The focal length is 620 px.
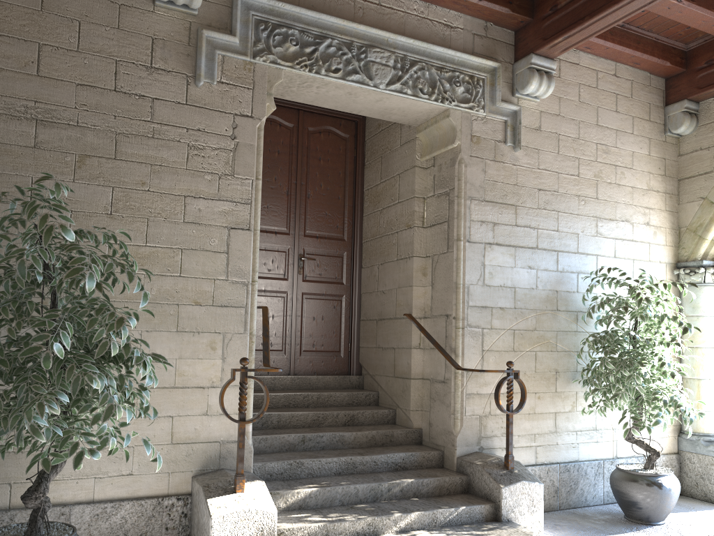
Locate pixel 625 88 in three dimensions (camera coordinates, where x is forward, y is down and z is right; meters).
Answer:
(4.57, -1.54, 1.99)

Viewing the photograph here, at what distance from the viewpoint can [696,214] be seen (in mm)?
4623

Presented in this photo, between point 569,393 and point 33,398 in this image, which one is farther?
point 569,393

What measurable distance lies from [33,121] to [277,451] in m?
2.14

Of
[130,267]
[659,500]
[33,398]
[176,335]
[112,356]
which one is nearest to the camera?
[33,398]

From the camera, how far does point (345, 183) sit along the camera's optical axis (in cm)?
484

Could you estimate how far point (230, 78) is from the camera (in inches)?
127

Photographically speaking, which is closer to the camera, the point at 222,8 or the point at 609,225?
the point at 222,8

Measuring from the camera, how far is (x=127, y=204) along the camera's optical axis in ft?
9.76

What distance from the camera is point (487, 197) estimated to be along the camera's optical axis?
3946mm

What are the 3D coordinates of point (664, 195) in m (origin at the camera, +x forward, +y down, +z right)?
(4.70, -0.77, 2.34)

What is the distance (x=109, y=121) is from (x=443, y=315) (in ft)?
7.25

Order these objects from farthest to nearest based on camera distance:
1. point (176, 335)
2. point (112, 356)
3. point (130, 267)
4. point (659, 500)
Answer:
point (659, 500) > point (176, 335) > point (130, 267) > point (112, 356)

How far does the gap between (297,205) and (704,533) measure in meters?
3.39

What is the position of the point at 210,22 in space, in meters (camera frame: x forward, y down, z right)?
(3.20, -1.42, -0.76)

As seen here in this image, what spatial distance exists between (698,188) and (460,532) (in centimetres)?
322

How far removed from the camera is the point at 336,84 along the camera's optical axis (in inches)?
140

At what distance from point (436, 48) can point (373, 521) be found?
276 centimetres

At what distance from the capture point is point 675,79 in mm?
4690

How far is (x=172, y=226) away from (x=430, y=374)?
74.9 inches

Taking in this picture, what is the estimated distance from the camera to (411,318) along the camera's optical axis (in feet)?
13.2

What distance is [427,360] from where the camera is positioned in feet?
13.4
